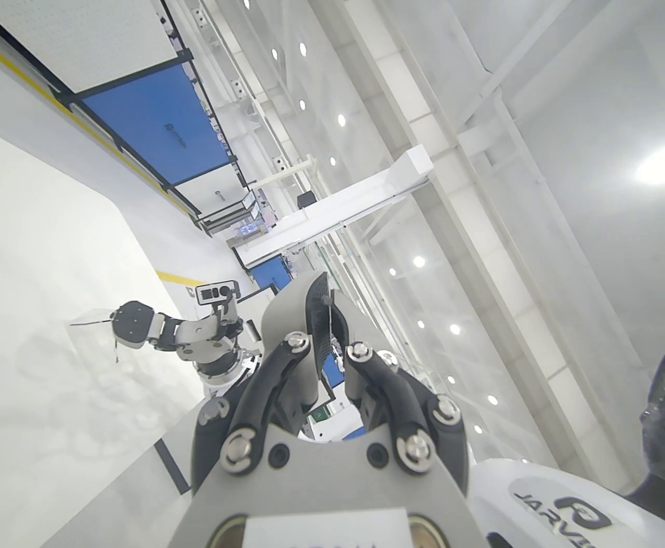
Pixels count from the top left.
Q1. So how far away from us is the surface at [527, 44] in this picture? Answer in a sentence.
A1. From the lens, the surface at [527, 44] is about 1.56 meters away.

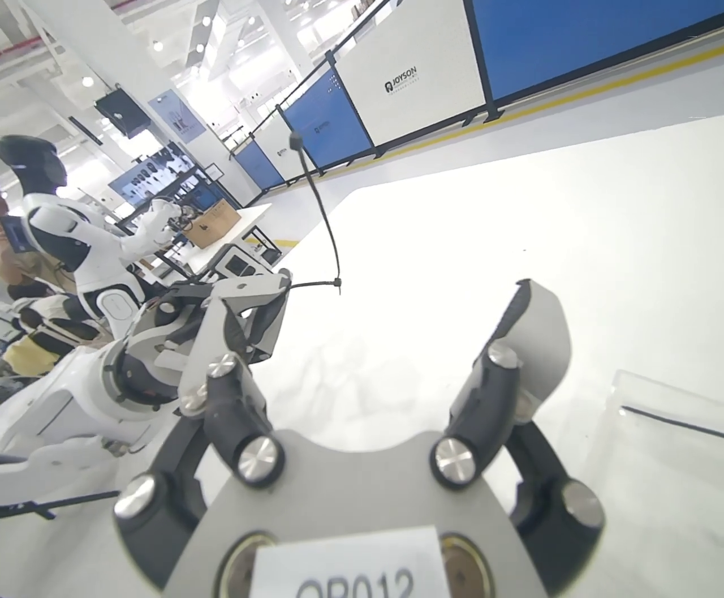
Q2. So how far away from us is the surface at [419, 418] in this picture? Answer in a sentence.
A2. From the lens, the surface at [419, 418] is about 0.23 meters away.

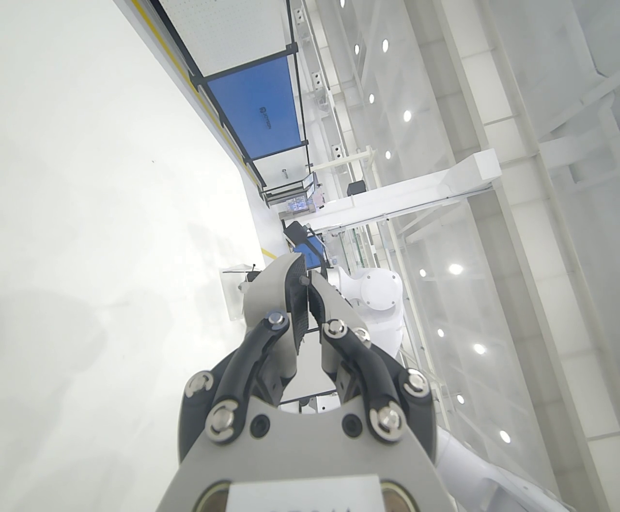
Q3. So how far away from us is the surface at [344, 45] in this picture? Answer in a sentence.
A3. From the lens, the surface at [344, 45] is about 4.78 meters away.

